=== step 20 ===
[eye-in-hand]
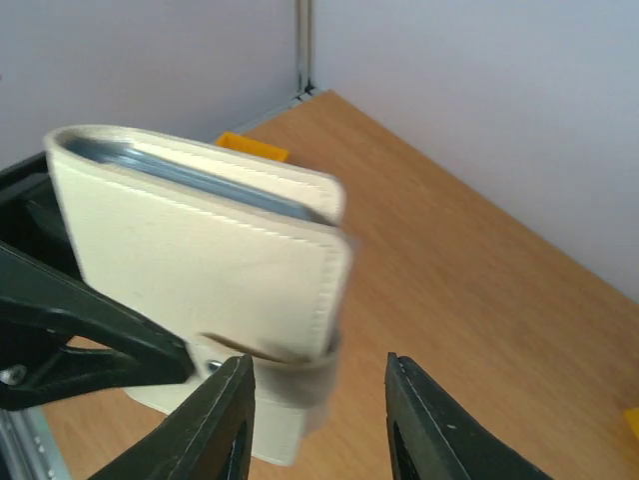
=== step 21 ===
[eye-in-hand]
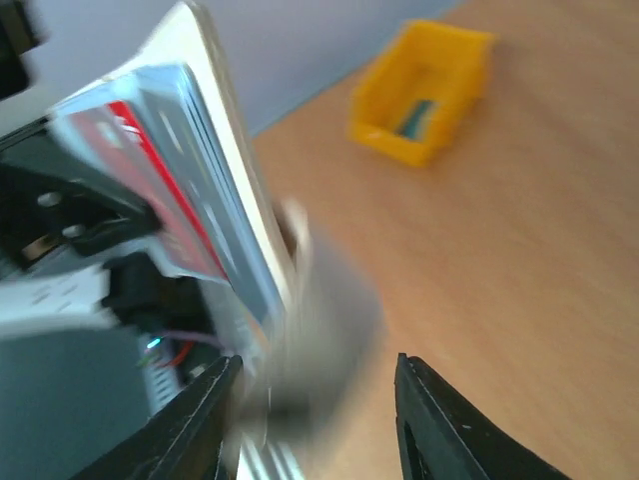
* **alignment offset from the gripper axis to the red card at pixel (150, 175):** left: 0.069 m and up: 0.025 m
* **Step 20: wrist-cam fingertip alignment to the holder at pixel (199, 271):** left: 0.029 m and up: 0.022 m
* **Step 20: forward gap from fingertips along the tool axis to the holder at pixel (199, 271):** 0.012 m
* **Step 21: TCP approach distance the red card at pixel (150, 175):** 0.083 m
